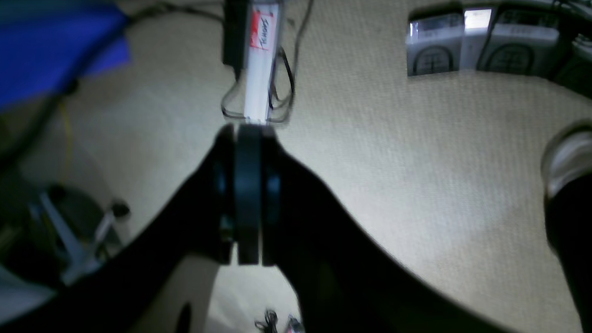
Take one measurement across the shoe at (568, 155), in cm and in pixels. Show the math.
True size ≈ 8.8 cm
Opposite edges: (556, 136), (581, 176)
Size in pixels = √((581 - 556)² + (176 - 136)²) = 47 px
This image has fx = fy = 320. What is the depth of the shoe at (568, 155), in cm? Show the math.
Distance from the camera = focal length · true size / size in pixels = 320 · 8.8 / 47 = 59.9 cm
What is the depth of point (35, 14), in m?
0.198
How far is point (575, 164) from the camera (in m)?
0.611
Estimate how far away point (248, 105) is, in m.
0.838
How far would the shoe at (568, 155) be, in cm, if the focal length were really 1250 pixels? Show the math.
Distance from the camera = focal length · true size / size in pixels = 1250 · 8.8 / 47 = 234.0 cm
